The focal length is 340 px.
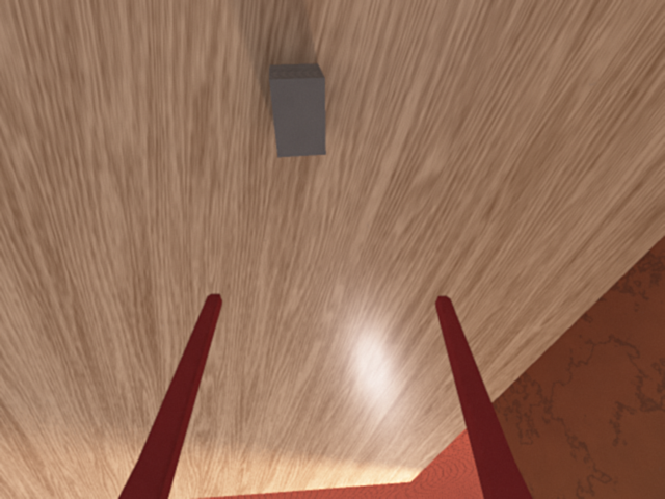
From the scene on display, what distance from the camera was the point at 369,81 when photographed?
182 mm

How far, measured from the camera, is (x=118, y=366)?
30.3 cm

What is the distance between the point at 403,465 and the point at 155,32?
646mm

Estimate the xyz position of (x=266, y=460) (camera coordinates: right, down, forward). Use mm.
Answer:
(-92, 294, 475)

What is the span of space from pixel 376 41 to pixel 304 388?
0.328m

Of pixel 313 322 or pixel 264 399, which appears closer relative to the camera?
pixel 313 322

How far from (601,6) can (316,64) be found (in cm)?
15.0

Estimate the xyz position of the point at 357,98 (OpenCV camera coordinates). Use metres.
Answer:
(0.014, -0.083, 0.187)

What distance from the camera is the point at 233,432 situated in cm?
41.1

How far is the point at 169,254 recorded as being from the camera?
0.770 feet

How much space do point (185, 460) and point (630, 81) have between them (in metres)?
0.574

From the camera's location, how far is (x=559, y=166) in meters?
0.234

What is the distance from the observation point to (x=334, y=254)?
255mm

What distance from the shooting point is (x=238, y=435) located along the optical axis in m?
0.417

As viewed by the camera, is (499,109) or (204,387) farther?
(204,387)

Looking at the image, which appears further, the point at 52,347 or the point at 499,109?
the point at 52,347

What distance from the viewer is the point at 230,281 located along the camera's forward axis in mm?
258

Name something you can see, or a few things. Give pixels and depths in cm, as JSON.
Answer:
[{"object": "block", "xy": [298, 109], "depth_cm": 15.8}]
